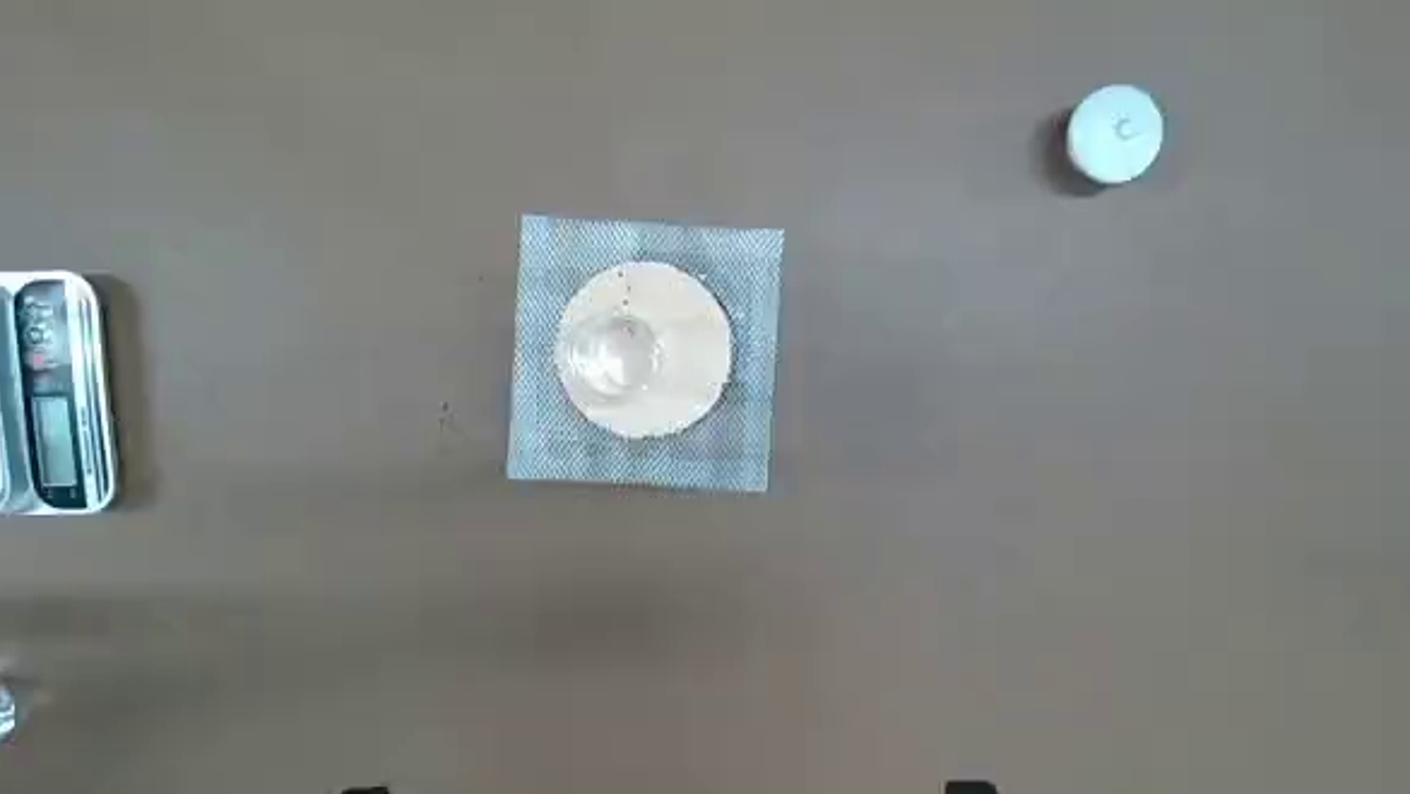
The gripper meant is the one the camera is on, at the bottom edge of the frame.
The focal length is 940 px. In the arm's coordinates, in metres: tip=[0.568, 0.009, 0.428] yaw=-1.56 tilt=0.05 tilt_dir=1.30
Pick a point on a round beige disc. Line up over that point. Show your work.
Round beige disc: pixel (643, 345)
Spot straight below the gripper: (748, 481)
Offset right in the picture ≈ -0.045 m
Offset up in the picture ≈ 0.080 m
Picture right, in the arm's axes = (cos(yaw), sin(yaw)) = (cos(-1.56), sin(-1.56)) = (0.011, -1.000)
Picture up, in the arm's axes = (-sin(yaw), cos(yaw)) = (1.000, 0.011)
Move = offset right × picture right + offset up × picture up = -0.045 × (0.011, -1.000) + 0.080 × (1.000, 0.011) = (0.080, 0.046) m
Goal = tip + move = (0.568, 0.009) + (0.080, 0.046) = (0.648, 0.055) m
Length of the move = √(0.080² + 0.046²) = 0.092 m
Lined up to begin with (within 0.02 m)? 0.092 ≥ 0.02, so no
